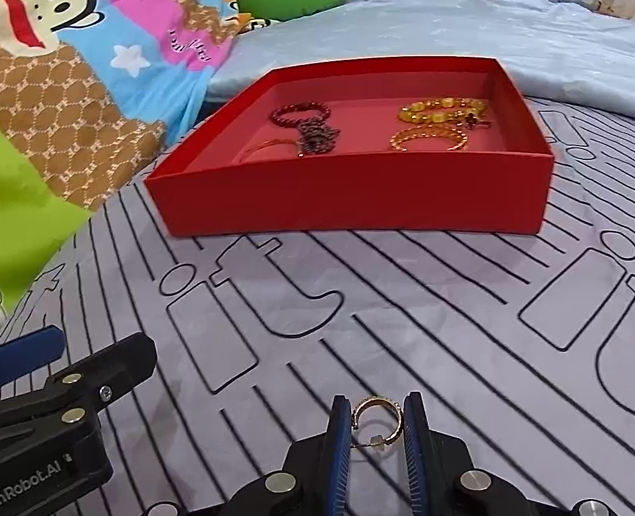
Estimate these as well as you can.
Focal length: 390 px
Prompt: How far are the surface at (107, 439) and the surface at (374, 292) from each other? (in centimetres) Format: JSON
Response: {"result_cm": 15.4}

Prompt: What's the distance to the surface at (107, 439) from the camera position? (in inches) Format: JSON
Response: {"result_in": 6.1}

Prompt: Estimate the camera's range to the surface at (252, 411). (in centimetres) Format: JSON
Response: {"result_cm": 15.3}

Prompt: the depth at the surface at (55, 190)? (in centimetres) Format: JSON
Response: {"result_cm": 36.7}

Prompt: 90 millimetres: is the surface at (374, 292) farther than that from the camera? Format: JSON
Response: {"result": true}

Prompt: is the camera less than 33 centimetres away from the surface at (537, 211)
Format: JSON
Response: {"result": true}

